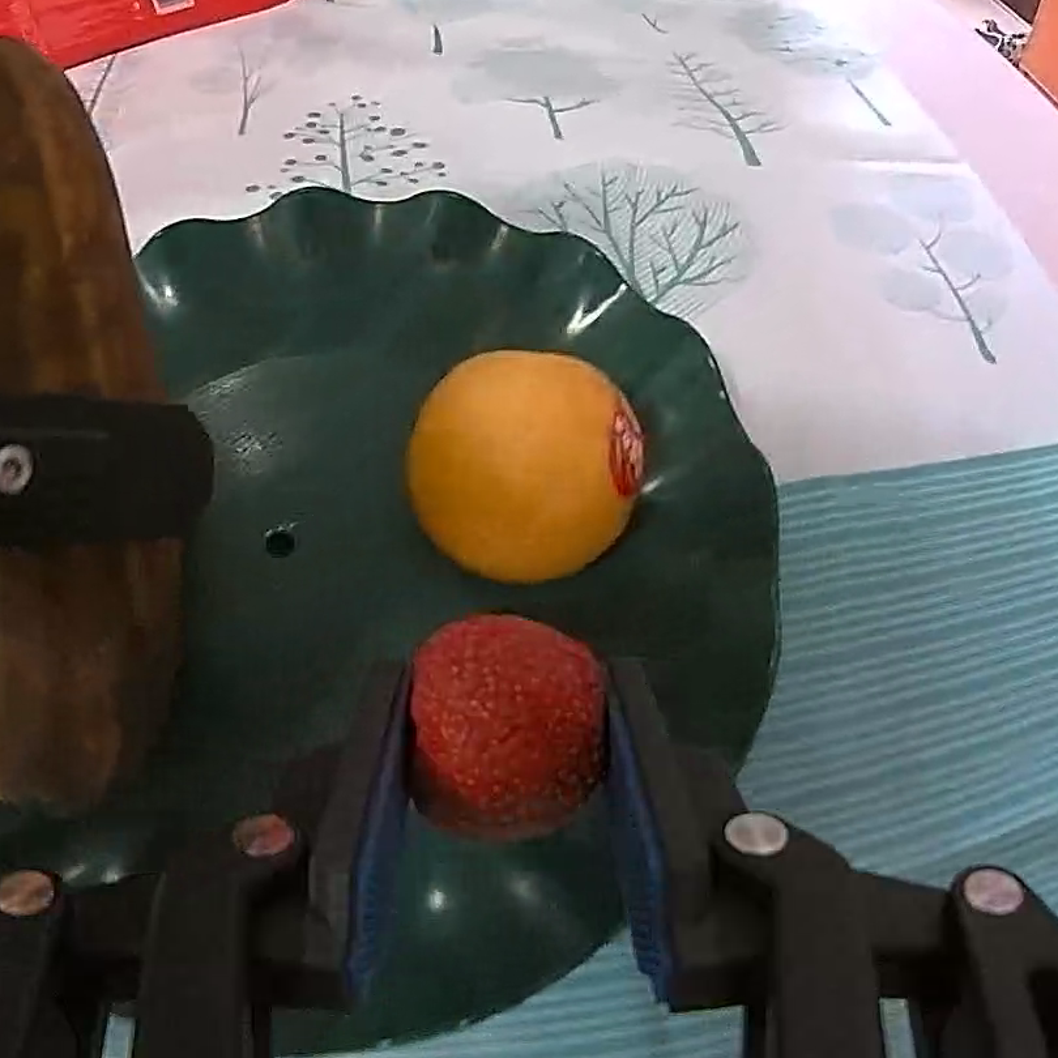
1. Tell me if the large orange at 527,451 would slide into a 0.028 m opening without touching the sides.
[A] No
[B] Yes
A
2. Which one is more in the foreground, the dark green leaf-shaped plate or the large orange at 527,451?
[A] the large orange
[B] the dark green leaf-shaped plate
A
